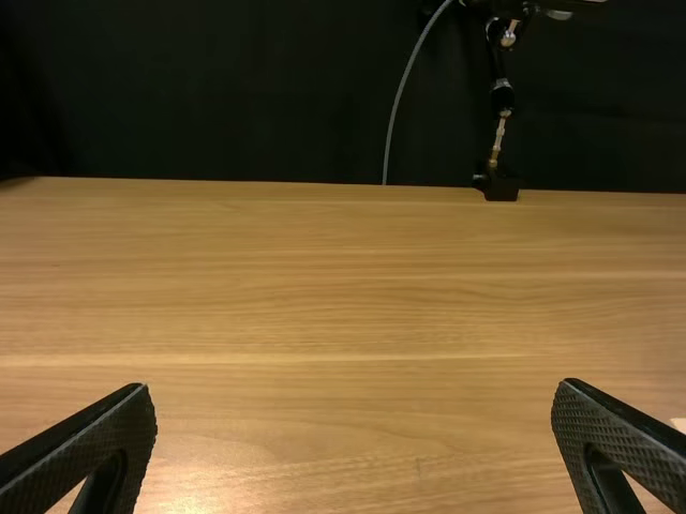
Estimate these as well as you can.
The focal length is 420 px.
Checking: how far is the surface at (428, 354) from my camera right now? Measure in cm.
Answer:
Close to 31.8 cm.
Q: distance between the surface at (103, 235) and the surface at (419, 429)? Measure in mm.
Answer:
385 mm or so.
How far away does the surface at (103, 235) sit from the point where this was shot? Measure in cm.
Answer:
Around 45.1 cm.
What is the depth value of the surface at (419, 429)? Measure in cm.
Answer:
Approximately 26.0 cm.
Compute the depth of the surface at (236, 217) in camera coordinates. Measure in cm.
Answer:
Roughly 50.2 cm.
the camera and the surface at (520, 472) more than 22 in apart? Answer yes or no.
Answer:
no
